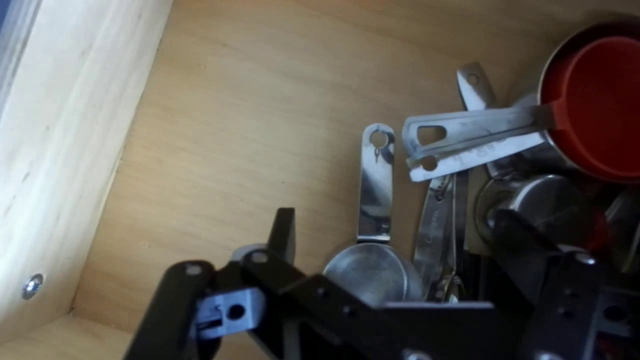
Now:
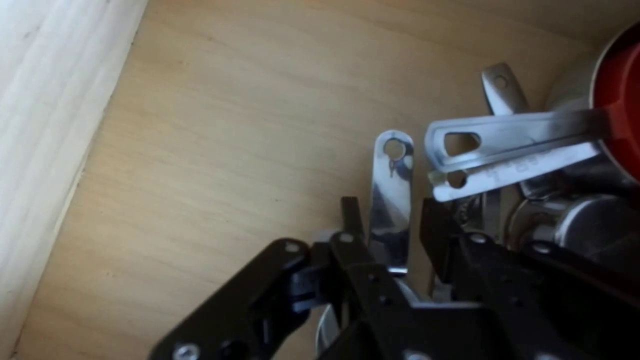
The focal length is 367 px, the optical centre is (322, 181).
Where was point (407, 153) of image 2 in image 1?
[390, 141]
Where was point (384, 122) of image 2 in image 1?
[372, 114]
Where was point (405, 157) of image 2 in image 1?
[388, 145]
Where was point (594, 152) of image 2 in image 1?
[540, 140]
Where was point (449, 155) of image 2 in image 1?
[421, 144]
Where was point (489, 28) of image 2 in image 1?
[463, 31]
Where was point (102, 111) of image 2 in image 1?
[135, 108]
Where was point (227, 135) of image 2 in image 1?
[240, 128]
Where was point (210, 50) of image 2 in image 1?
[223, 54]
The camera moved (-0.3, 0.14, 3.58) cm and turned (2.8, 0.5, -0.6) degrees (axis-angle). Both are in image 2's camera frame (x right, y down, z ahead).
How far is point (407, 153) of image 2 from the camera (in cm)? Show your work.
In image 1: (390, 141)
Lens distortion: small
With the camera's turn undone = (390, 141) rotated by (-2.8, -0.5, 0.6) degrees = (387, 160)
Disparity in x = 387 - 407 = -20 px
Pixels from centre = 387 - 322 = 65 px
Depth = (focal length · move right - pixels from centre · move ahead) / disparity = (367 · (-0.3) - 65 · 3.58) / (-20) = (-110.1 - 232.7) / (-20) = -342.8 / (-20) = 17.1 cm
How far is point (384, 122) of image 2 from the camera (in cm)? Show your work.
In image 1: (372, 114)
Lens distortion: small
With the camera's turn undone = (372, 114) rotated by (-2.8, -0.5, 0.6) degrees = (369, 133)
Disparity in x = 369 - 384 = -15 px
Pixels from centre = 369 - 322 = 47 px
Depth = (focal length · move right - pixels from centre · move ahead) / disparity = (367 · (-0.3) - 47 · 3.58) / (-15) = (-110.1 - 168.26) / (-15) = -278.36 / (-15) = 18.6 cm
